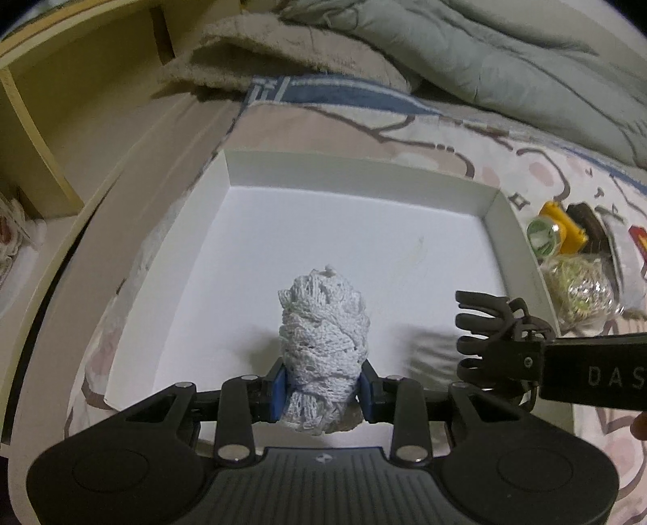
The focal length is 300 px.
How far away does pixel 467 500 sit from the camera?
4.3 cm

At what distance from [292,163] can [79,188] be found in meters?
0.35

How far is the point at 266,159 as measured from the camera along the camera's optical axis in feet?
0.97

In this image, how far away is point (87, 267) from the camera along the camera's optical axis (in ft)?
0.93

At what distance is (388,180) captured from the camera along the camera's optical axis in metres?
0.30

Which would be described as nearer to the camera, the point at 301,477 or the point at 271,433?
the point at 301,477

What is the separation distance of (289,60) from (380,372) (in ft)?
1.73

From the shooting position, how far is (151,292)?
0.20 m

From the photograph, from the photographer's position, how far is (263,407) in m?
0.10

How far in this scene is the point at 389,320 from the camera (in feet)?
0.80

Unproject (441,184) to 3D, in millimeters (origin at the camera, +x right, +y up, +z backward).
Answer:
(128, 121, -296)

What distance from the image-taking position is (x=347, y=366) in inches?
5.01

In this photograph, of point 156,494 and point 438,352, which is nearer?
point 156,494

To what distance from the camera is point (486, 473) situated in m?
0.05

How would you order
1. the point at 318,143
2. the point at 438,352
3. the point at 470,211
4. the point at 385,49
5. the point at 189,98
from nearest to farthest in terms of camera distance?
1. the point at 438,352
2. the point at 470,211
3. the point at 318,143
4. the point at 385,49
5. the point at 189,98

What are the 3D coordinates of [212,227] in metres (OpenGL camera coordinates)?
(-0.112, 0.069, -0.288)

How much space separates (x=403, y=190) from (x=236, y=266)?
0.19 meters

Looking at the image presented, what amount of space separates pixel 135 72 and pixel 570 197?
1013mm

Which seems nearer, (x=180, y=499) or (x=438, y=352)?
(x=180, y=499)

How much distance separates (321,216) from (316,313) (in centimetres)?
19.1

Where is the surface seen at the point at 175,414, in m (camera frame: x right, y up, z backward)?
(-0.042, -0.034, -0.074)

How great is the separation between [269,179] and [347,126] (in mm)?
173

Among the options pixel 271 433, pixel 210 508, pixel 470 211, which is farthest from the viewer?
pixel 470 211
